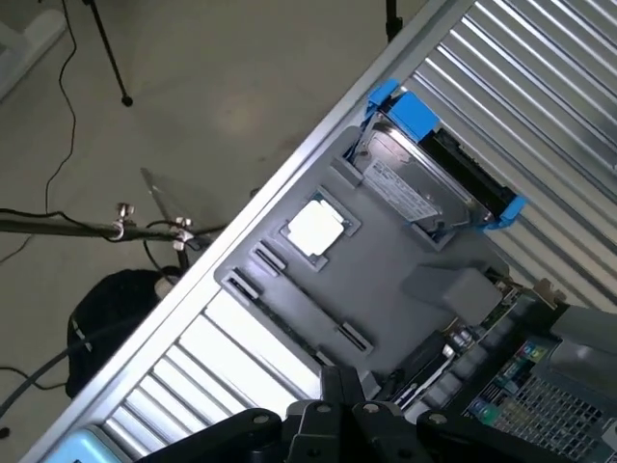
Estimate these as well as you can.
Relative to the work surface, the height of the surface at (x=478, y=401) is 2.3 centimeters.
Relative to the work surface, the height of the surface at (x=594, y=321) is 9.0 centimeters.
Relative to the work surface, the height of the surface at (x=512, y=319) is 0.0 centimeters.
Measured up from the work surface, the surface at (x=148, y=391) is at 0.0 centimeters.
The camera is 38.0 centimeters above the work surface.
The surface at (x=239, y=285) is 2.8 centimeters above the work surface.
